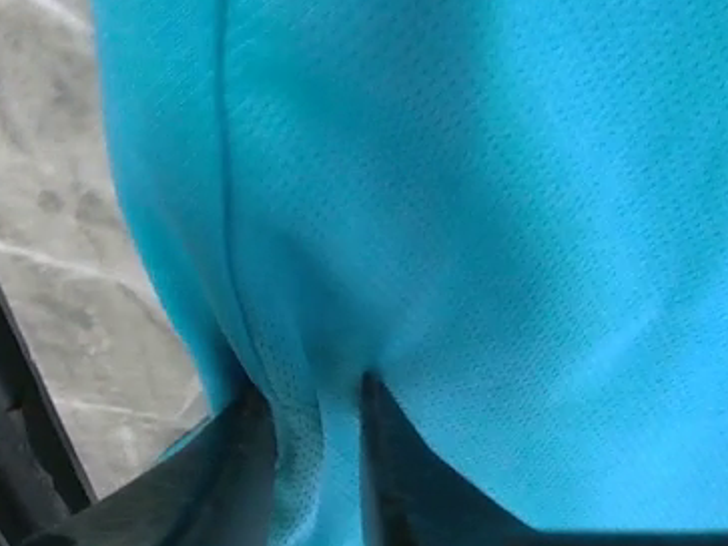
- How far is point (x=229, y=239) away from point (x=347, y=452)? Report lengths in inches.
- About 2.3 in
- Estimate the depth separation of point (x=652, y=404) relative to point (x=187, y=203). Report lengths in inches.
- About 1.4 in
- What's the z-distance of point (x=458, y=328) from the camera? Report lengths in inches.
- About 5.4 in
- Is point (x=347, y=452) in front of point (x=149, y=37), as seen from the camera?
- No
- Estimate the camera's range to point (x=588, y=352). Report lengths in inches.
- About 5.4 in
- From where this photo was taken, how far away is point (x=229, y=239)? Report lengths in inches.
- About 4.7 in
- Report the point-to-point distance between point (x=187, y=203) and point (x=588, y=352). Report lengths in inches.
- About 2.9 in
